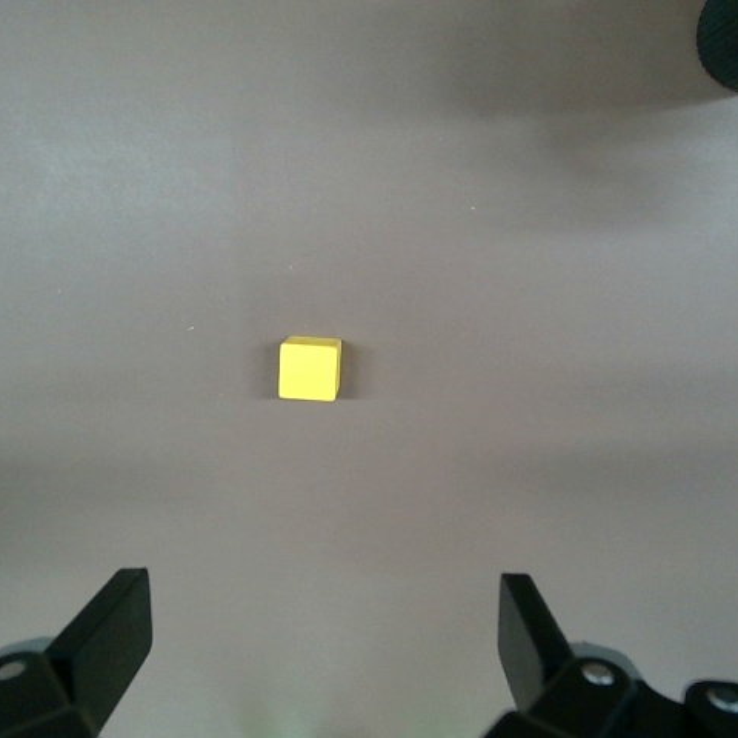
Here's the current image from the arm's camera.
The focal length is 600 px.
breadth of the yellow block ... 5.1 cm
